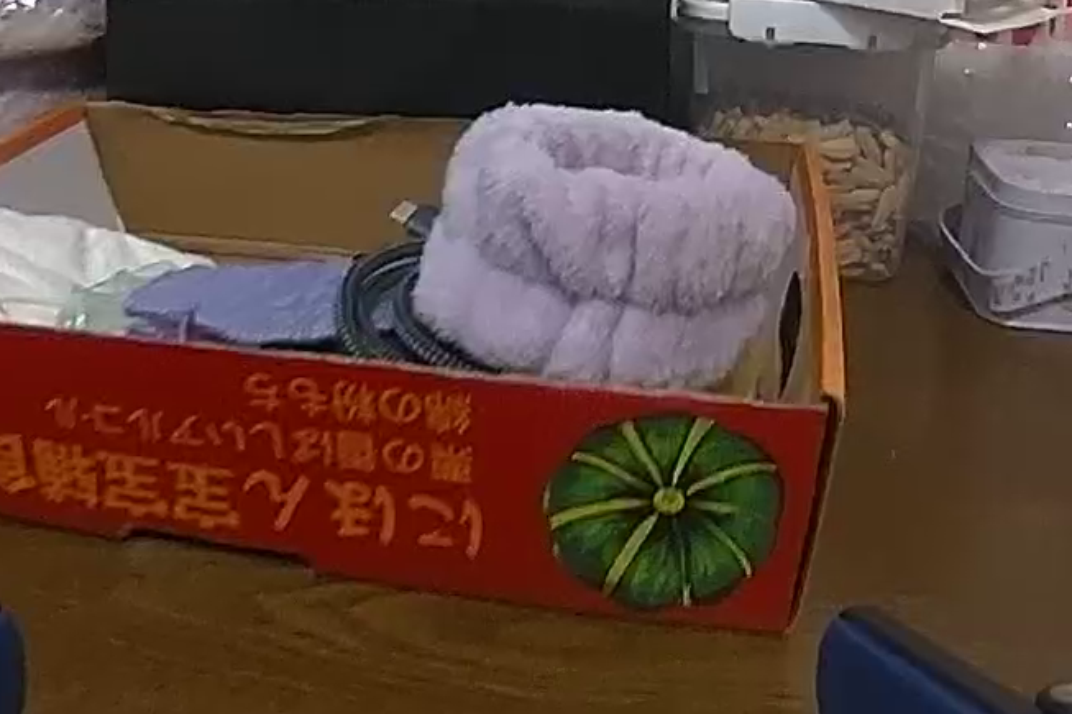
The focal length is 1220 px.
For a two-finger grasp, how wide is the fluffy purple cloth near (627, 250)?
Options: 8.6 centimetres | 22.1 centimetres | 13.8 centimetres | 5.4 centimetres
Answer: 8.6 centimetres
